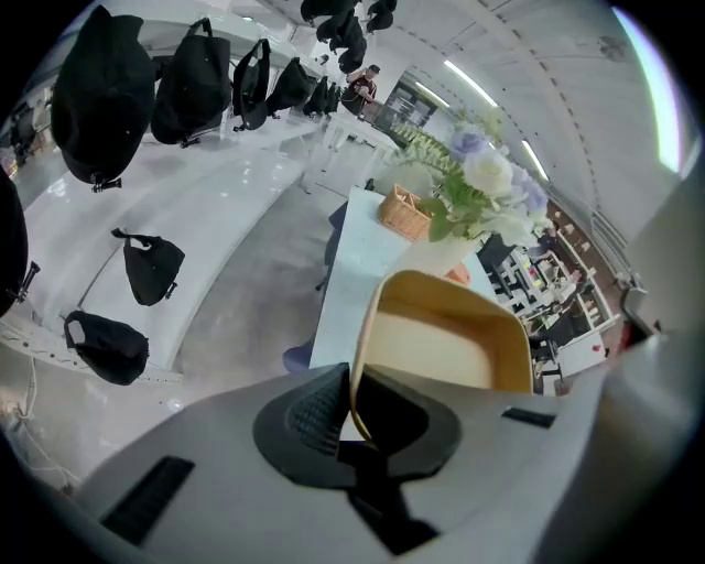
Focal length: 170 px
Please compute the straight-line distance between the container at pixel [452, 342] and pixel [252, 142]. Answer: 846 mm
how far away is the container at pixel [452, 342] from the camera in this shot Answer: 157 mm
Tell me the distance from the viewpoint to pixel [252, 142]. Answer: 479 mm
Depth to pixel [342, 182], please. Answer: 1980 mm
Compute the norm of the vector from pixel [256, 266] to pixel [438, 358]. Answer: 1031 mm
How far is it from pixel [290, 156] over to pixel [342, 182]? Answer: 714 mm
